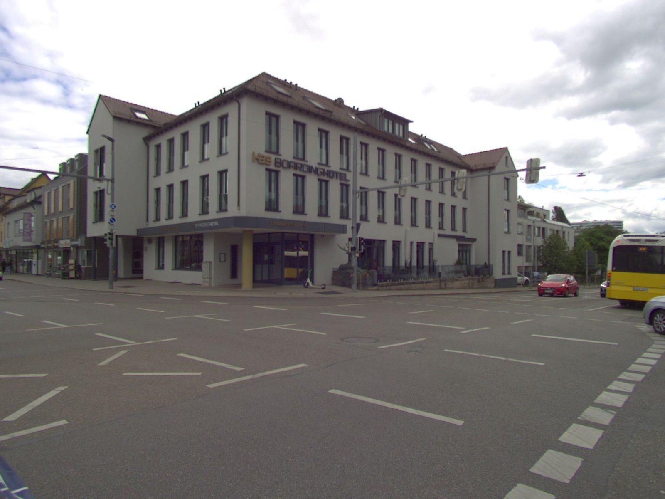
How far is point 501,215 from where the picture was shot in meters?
41.8

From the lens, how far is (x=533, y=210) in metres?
71.0

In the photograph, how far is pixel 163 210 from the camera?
28884 mm

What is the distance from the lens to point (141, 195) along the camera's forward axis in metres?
30.4

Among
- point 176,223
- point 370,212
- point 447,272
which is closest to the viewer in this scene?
point 176,223

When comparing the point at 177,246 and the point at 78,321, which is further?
the point at 177,246

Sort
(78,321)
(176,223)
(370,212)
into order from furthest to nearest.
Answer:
(370,212)
(176,223)
(78,321)

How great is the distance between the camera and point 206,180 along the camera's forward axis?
25.4m

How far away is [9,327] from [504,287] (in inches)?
1604

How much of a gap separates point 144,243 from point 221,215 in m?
10.7

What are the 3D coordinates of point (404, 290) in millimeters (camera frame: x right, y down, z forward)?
(5025, 2776, 29368)

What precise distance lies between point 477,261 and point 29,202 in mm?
51169

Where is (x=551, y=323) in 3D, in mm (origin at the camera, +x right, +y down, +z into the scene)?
(6258, 2063, 12191)

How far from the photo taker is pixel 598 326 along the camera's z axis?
1171cm

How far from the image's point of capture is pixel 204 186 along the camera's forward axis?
2575 cm

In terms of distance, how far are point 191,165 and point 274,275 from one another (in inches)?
346

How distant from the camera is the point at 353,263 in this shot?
26.5 meters

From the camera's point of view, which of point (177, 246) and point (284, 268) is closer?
point (284, 268)

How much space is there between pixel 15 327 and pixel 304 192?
17.7 m

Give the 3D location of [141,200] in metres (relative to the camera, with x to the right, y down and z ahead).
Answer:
(-14.28, -3.54, 30.40)

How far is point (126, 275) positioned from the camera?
3382cm

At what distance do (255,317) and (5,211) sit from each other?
63194mm

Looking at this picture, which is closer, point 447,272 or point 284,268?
point 284,268
